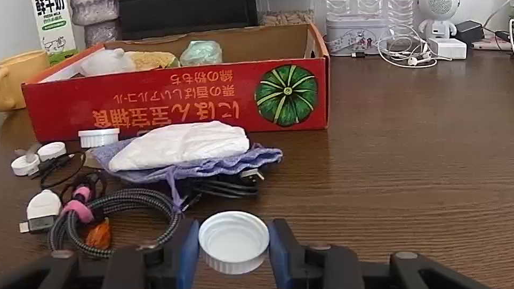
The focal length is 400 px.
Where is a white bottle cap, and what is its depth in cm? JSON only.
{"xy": [233, 243], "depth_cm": 12.1}
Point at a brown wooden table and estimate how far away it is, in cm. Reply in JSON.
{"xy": [420, 203], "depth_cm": 24.7}
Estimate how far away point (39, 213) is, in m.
0.263
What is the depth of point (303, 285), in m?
0.092
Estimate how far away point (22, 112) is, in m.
0.549
